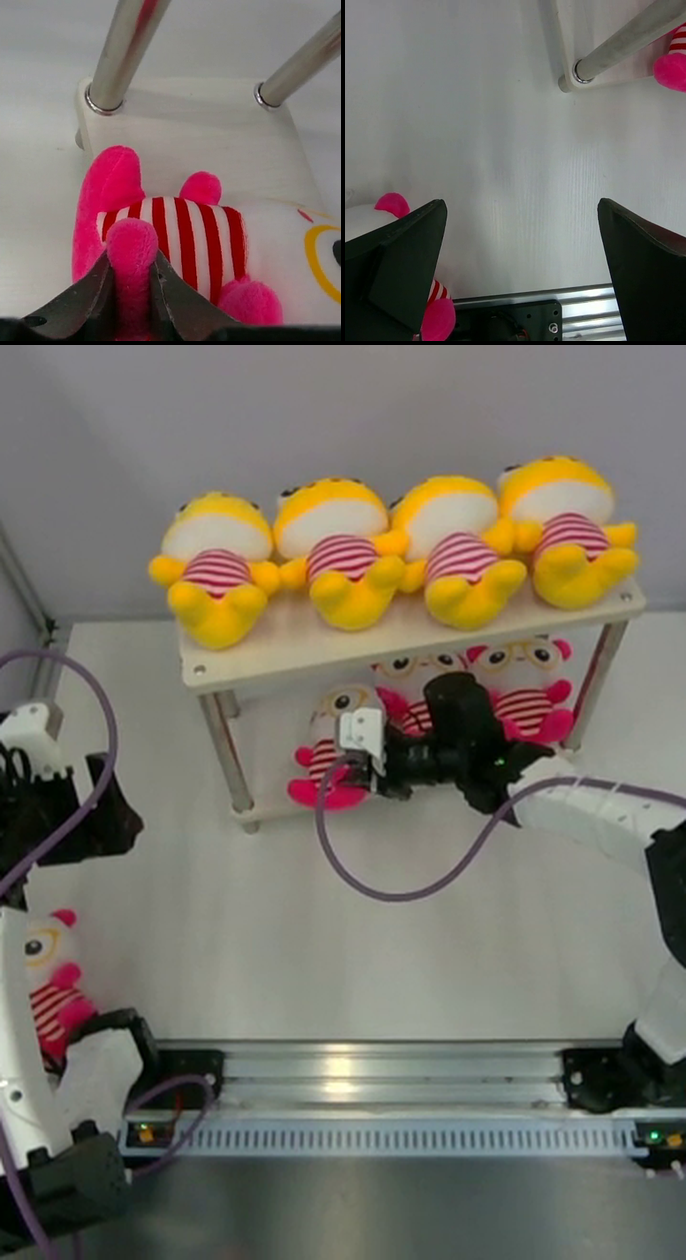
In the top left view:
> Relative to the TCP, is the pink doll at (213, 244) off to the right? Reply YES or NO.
YES
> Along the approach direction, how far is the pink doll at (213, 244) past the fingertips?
0.018 m
